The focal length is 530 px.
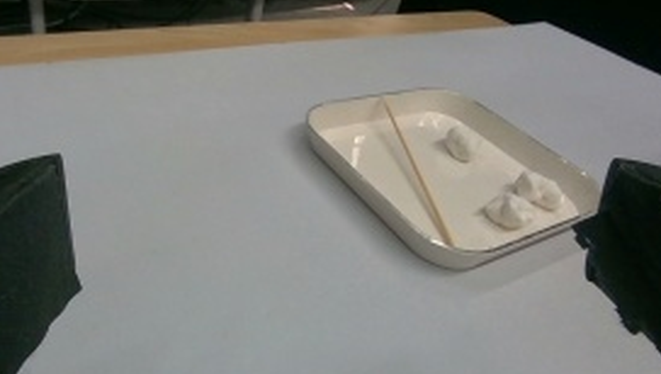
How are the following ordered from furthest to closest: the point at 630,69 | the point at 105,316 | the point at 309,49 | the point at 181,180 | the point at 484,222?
the point at 630,69 > the point at 309,49 > the point at 484,222 > the point at 181,180 > the point at 105,316

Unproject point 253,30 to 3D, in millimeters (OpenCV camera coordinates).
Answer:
(-80, -164, 539)

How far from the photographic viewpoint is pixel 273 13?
220.5cm

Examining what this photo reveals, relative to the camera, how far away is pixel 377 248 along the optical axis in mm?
281

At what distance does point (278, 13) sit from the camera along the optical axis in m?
2.213

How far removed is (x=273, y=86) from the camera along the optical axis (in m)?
0.403

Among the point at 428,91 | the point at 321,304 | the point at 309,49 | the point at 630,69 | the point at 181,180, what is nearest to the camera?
the point at 321,304

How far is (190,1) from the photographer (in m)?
2.124

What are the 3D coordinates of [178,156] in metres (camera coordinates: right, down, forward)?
(-0.090, -0.018, 0.306)

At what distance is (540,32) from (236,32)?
376 mm

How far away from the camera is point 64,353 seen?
7.64 inches

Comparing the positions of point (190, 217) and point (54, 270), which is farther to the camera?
point (190, 217)

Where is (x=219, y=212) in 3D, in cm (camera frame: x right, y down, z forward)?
(-5.9, 1.3, 27.6)

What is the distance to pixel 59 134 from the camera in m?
0.298

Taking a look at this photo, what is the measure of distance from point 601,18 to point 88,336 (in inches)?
43.69

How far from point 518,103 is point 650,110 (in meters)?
0.142

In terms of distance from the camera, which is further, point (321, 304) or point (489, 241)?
point (489, 241)

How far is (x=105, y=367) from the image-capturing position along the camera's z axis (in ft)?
0.635

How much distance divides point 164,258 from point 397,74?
11.68 inches

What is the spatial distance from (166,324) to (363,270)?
99 millimetres

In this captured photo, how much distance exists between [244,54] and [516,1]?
96.9cm

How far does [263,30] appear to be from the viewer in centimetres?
54.3

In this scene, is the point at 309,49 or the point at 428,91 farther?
the point at 309,49
